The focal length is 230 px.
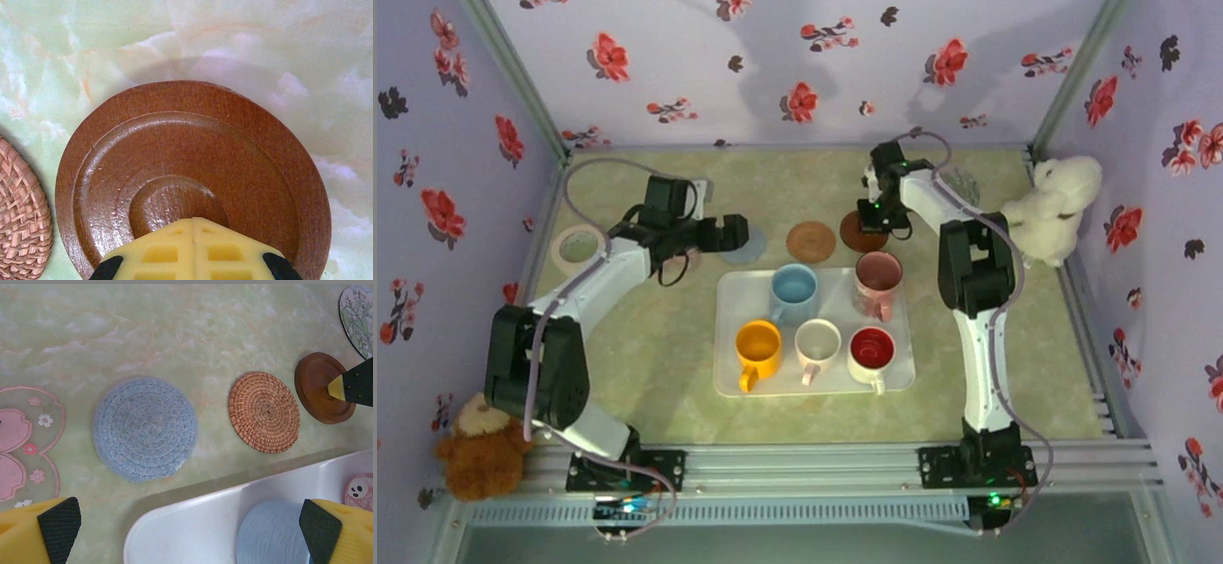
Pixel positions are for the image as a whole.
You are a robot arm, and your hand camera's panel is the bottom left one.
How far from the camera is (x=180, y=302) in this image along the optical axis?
29.0cm

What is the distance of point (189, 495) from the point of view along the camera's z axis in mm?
235

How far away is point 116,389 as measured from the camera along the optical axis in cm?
22.9

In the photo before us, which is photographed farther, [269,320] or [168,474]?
[269,320]

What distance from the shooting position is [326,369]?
0.339 m

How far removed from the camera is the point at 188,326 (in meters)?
0.285

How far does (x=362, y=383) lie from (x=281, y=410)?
102mm

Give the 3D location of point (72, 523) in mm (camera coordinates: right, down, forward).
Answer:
(-45, 39, 89)

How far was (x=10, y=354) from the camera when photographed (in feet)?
0.685

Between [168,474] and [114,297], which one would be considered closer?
[168,474]

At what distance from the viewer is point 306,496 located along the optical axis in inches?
11.00

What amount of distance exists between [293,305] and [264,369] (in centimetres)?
14.2

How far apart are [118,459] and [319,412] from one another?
0.884 feet

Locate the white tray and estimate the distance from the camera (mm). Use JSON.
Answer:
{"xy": [174, 538], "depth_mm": 217}

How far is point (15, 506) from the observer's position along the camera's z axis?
0.596 ft

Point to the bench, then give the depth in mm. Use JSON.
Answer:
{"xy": [174, 331], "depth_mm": 276}

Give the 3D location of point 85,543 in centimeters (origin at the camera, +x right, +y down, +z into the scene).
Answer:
(-8.7, 10.2, 19.4)

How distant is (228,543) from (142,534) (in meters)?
0.090
